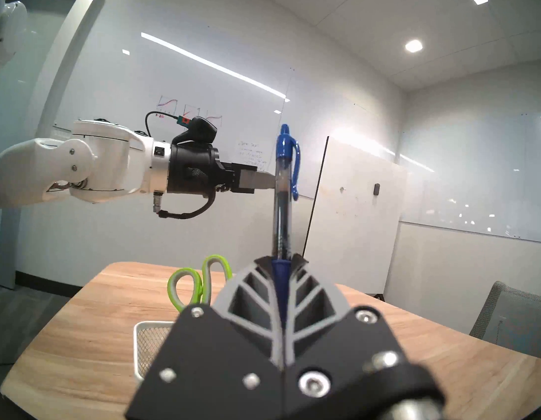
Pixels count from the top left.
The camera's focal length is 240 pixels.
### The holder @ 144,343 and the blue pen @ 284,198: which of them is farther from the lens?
The holder

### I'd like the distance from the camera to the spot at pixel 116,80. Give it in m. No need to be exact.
Approx. 1.6 m

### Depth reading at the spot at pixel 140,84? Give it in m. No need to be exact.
Approx. 1.7 m

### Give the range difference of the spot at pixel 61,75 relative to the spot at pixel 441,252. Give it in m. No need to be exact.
Approx. -0.8 m

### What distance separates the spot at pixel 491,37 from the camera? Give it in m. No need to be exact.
Approx. 1.6 m

